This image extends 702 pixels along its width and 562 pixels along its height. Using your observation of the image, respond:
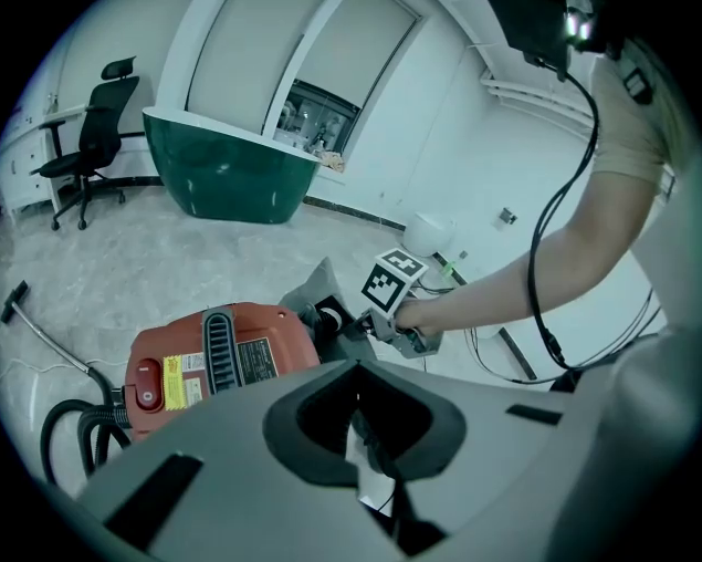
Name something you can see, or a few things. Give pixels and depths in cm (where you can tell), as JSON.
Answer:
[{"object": "green curved counter", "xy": [234, 176], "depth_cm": 75.5}, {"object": "vacuum", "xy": [219, 357], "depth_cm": 13.0}, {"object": "office chair", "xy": [97, 132]}]

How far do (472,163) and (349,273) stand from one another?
232.9 cm

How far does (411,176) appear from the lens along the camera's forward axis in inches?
73.70

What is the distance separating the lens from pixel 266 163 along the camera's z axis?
777 millimetres

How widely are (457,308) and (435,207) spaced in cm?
254.2

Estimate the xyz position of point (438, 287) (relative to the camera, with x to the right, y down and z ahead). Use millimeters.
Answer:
(919, 64, 1641)

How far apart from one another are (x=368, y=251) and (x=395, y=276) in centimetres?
131.3

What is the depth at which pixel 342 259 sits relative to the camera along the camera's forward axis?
4.002ft

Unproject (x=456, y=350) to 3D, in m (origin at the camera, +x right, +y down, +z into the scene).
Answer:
(0.741, 0.491, 1.018)

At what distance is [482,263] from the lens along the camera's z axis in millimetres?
1736

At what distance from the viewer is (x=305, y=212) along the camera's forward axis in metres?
1.532

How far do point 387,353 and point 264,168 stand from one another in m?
1.221

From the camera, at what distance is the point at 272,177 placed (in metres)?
0.864

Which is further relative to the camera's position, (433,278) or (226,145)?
(433,278)

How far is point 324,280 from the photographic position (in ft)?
1.136

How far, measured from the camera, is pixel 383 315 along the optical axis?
22.8cm

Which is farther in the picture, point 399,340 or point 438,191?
point 438,191

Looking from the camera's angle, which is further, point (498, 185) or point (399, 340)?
point (498, 185)
